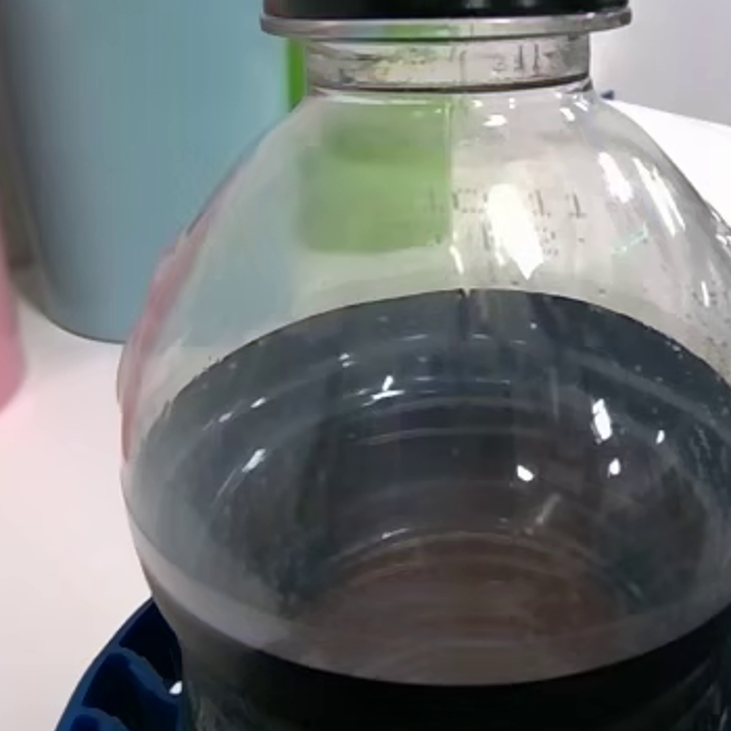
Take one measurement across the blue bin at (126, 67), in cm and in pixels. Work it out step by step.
Real span ≈ 13.9 cm
Edge pixels: (14, 126), (284, 85)
Span in pixels = √((284 − 14)² + (126 − 85)²) = 273 px
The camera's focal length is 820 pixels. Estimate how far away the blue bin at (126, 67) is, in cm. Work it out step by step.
Distance = focal length × real span / span in pixels = 820 × 13.9 / 273 = 41.8 cm
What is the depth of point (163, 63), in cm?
40.0
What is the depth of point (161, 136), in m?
0.414
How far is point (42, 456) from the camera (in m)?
0.370
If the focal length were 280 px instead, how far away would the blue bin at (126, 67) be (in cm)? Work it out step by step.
Distance = focal length × real span / span in pixels = 280 × 13.9 / 273 = 14.3 cm
